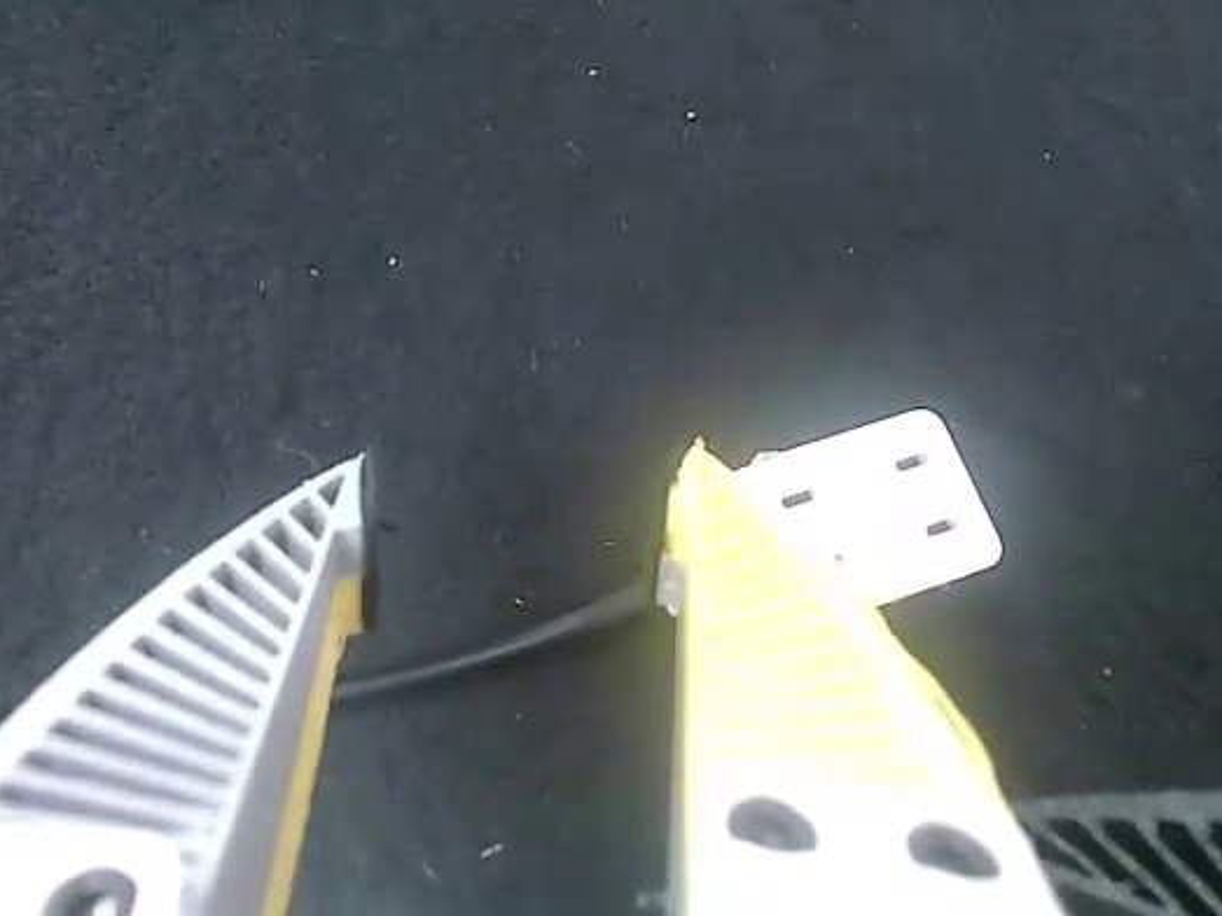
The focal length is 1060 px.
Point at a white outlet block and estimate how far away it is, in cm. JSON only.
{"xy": [868, 498], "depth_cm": 18.3}
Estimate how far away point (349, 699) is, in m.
0.177
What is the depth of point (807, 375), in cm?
21.1
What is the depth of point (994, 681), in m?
0.190
